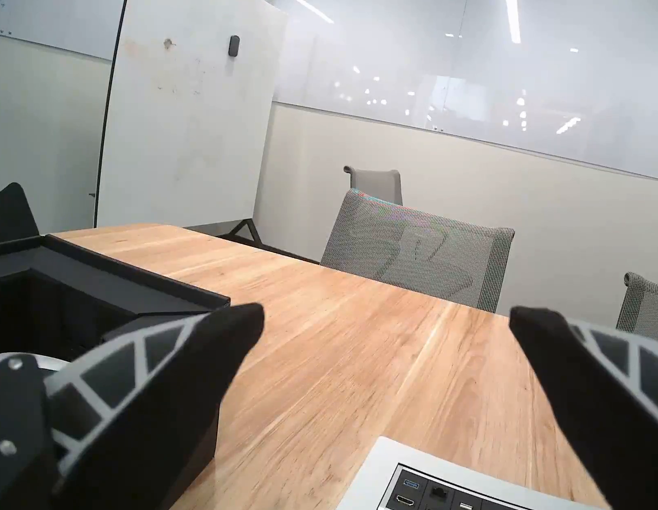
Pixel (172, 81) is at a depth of 202.1 centimeters.
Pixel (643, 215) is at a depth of 196.4 centimeters.
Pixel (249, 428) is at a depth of 40.9 centimeters.
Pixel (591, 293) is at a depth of 217.3 centimeters.
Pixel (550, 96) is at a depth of 208.7 centimeters.
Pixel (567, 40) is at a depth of 197.8 centimeters.
